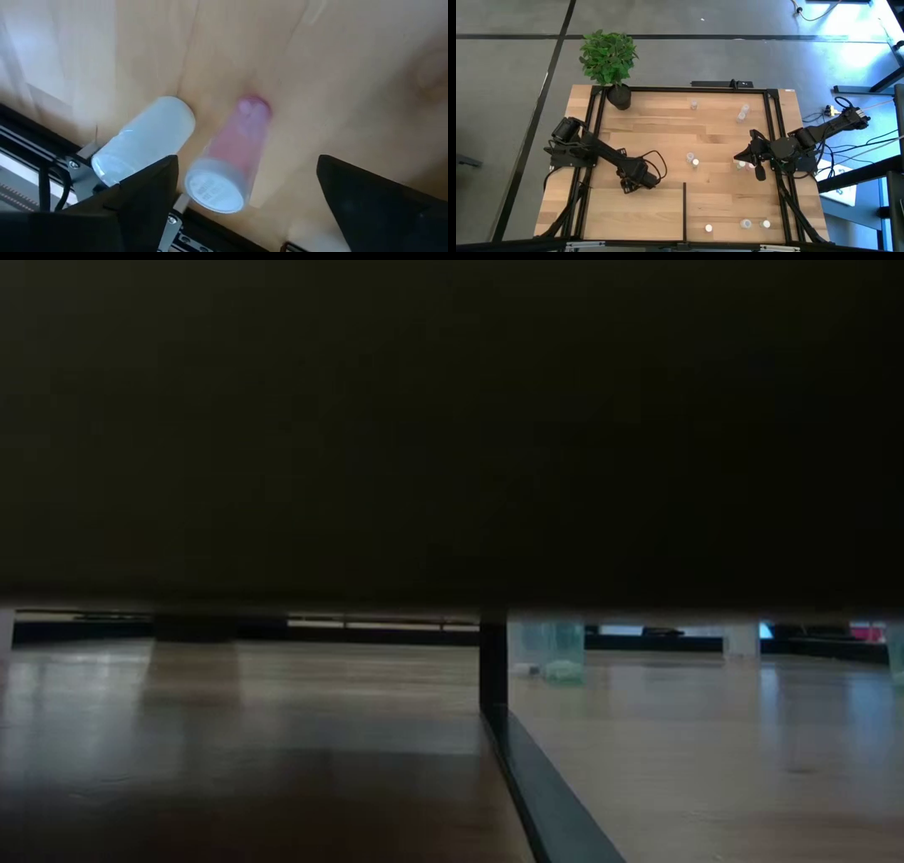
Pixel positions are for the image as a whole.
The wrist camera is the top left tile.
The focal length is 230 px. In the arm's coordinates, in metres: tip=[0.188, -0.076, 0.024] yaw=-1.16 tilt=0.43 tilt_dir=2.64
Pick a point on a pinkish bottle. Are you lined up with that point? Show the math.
Pinkish bottle: pixel (231, 165)
Spot straight below the gripper: (247, 168)
Offset right in the image ~ -0.001 m
Offset up in the image ~ 0.017 m
Image right, in the arm's axes = (cos(yaw), sin(yaw)) = (cos(-1.16), sin(-1.16)) = (0.399, -0.917)
Image up, in the arm's axes = (-sin(yaw), cos(yaw)) = (0.917, 0.399)
Move = offset right * image right + offset up * image up = -0.001 * (0.399, -0.917) + 0.017 * (0.917, 0.399) = (0.015, 0.008) m
New position = tip + move = (0.188, -0.076) + (0.015, 0.008) = (0.203, -0.068) m
Length of the move = sqrt(0.015**2 + 0.008**2) = 0.017 m
Lined up (within 0.02 m)? 0.017 < 0.02, so yes
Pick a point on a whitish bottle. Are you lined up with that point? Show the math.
Whitish bottle: pixel (143, 140)
Spot straight below the gripper: (247, 168)
Offset right in the image ~ -0.056 m
Offset up in the image ~ 0.004 m
Image right, in the arm's axes = (cos(yaw), sin(yaw)) = (cos(-1.16), sin(-1.16)) = (0.399, -0.917)
Image up, in the arm's axes = (-sin(yaw), cos(yaw)) = (0.917, 0.399)
Move = offset right * image right + offset up * image up = -0.056 * (0.399, -0.917) + 0.004 * (0.917, 0.399) = (-0.019, 0.053) m
New position = tip + move = (0.188, -0.076) + (-0.019, 0.053) = (0.169, -0.023) m
Length of the move = sqrt((-0.019)**2 + 0.053**2) = 0.056 m
Lined up (within 0.02 m)? 0.056 >= 0.02, so no
